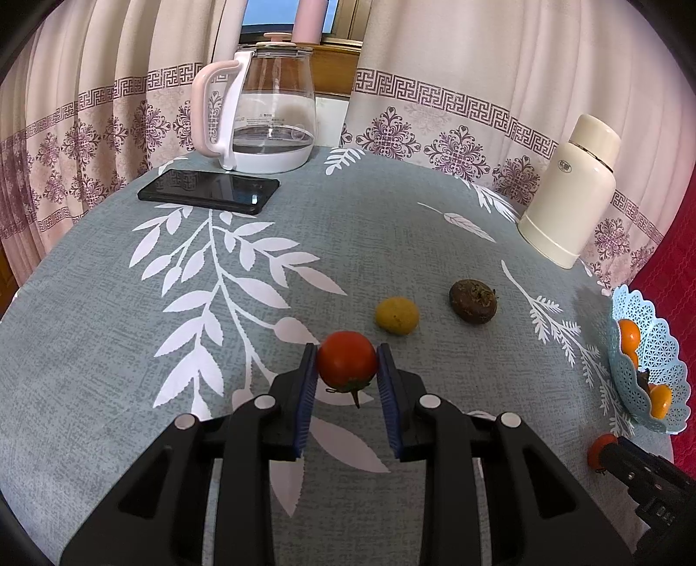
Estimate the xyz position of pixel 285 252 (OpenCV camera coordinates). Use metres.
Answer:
(-0.049, -0.026, 0.214)

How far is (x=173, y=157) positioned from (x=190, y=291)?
0.505m

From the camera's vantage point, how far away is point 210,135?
0.295m

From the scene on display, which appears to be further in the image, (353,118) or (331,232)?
(353,118)

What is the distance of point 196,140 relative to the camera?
262mm

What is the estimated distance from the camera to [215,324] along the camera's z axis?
15.2cm

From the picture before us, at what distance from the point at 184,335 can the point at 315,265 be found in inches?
4.41

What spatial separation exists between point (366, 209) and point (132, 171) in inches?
24.70

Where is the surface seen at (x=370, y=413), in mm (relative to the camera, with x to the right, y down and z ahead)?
(13, 69, 131)

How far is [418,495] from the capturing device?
0.099 m

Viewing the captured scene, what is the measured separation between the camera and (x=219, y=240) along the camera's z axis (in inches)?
8.29

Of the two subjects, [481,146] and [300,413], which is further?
[481,146]

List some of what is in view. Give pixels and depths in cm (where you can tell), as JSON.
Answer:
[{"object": "red tomato", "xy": [347, 360], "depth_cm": 11.0}, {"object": "small yellow fruit", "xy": [397, 316], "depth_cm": 16.6}, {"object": "dark brown fruit", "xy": [473, 301], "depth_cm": 19.0}, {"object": "tabletop", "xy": [109, 348]}]

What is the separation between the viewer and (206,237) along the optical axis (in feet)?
0.688

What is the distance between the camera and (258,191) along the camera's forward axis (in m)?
0.268

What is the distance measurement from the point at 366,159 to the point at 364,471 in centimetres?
44.7

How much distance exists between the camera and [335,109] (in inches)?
18.70

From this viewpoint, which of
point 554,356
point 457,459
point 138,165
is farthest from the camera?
point 138,165
